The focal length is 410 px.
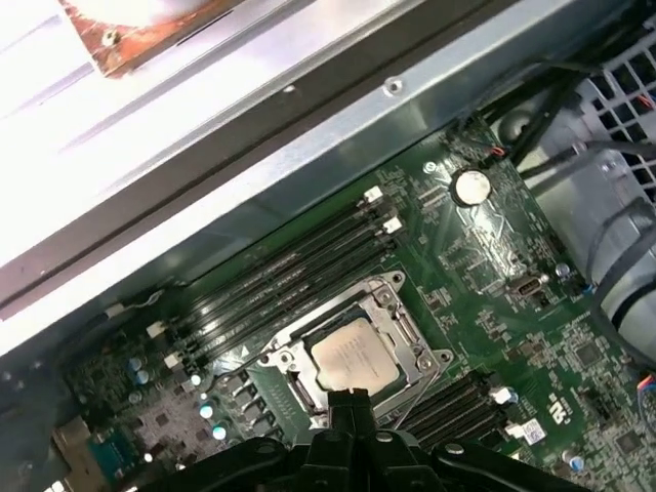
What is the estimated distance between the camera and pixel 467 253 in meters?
0.24

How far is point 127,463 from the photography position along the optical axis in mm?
245

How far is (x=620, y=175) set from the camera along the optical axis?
0.831 ft

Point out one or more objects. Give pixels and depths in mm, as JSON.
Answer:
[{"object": "round silver coin battery", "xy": [470, 187], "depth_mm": 240}]

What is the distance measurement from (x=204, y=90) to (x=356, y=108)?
0.21 metres

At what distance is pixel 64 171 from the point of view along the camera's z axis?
0.28 meters

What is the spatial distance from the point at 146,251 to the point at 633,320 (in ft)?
0.95

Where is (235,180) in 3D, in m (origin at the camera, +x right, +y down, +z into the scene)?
(-0.022, -0.017, 0.097)

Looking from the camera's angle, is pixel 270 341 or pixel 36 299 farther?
pixel 270 341

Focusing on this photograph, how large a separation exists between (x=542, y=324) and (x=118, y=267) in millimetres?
236

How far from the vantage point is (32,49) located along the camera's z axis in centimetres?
27.2

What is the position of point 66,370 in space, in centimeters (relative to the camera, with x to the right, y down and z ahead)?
(-16.2, 7.5, 25.0)

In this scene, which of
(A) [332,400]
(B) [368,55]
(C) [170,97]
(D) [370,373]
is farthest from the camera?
(C) [170,97]

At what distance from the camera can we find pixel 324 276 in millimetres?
245

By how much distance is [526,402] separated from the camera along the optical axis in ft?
0.80

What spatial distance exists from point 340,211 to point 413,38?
0.15 meters

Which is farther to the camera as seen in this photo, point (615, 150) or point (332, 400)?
point (615, 150)

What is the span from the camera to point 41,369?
0.20m
